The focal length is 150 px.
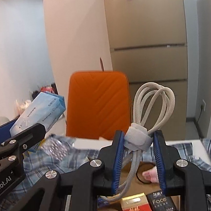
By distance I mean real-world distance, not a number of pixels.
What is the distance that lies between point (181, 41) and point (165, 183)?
3.136 feet

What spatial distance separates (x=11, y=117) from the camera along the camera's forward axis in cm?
244.5

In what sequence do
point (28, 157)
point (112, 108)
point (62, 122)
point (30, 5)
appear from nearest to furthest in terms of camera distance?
point (28, 157), point (112, 108), point (62, 122), point (30, 5)

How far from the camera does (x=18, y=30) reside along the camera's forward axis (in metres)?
2.357

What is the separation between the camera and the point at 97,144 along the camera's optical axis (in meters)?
0.493

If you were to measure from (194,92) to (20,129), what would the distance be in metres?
1.648

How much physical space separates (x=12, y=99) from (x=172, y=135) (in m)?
2.721

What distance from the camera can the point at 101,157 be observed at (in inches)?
3.53

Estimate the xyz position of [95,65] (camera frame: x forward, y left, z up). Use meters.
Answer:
(1.574, 0.118, 0.428)

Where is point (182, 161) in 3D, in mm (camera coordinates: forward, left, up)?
(72, -42, -33)

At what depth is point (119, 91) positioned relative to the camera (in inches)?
24.13

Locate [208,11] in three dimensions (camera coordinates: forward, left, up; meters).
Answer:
(0.777, -0.755, 0.737)

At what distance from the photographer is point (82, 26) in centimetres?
141.0

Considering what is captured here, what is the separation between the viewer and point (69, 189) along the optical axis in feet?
0.231

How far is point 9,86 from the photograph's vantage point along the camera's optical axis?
2388 mm

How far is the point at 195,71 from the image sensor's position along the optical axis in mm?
1309

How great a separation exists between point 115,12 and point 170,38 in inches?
15.31

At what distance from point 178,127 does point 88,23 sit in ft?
4.311

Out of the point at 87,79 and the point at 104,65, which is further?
the point at 104,65

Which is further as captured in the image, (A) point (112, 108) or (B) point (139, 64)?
(B) point (139, 64)

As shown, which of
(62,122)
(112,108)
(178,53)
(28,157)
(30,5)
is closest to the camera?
(28,157)

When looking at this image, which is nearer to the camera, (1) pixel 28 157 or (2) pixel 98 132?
(1) pixel 28 157

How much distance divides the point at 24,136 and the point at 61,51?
165.9 cm
